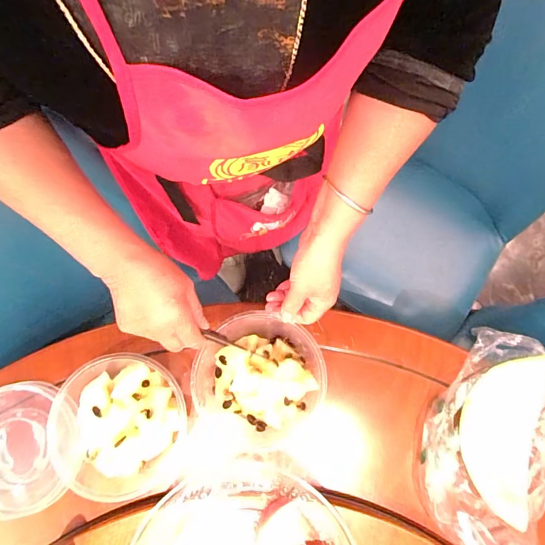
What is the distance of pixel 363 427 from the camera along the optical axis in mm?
526

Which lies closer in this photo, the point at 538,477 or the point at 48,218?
the point at 48,218

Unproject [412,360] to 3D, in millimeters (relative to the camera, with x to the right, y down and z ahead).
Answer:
(203, 127, 541)

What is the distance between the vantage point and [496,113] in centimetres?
70.1

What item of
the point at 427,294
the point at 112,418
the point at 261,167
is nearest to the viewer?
the point at 261,167

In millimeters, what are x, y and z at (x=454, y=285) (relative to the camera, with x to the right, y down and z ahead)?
(411, 30, 843)

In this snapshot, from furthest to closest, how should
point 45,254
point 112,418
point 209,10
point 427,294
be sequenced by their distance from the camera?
1. point 427,294
2. point 45,254
3. point 112,418
4. point 209,10

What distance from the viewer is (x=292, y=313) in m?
0.473

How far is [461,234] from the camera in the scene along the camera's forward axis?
2.738 feet

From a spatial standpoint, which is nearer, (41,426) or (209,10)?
(209,10)

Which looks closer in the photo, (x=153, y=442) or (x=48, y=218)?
(x=48, y=218)

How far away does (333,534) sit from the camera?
45.7cm

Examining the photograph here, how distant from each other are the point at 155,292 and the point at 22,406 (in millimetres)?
307

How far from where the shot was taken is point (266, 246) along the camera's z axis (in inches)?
32.15

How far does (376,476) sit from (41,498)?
447 mm

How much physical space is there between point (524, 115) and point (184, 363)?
2.400 feet

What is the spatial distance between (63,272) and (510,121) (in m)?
0.874

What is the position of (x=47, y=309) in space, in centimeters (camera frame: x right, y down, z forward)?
(-41.5, 6.8, 69.0)

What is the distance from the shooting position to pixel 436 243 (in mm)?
836

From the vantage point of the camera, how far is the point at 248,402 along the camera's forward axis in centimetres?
48.8

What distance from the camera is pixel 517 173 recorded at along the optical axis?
0.751 m

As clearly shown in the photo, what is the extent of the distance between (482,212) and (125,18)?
2.755ft

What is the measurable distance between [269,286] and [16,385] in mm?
859
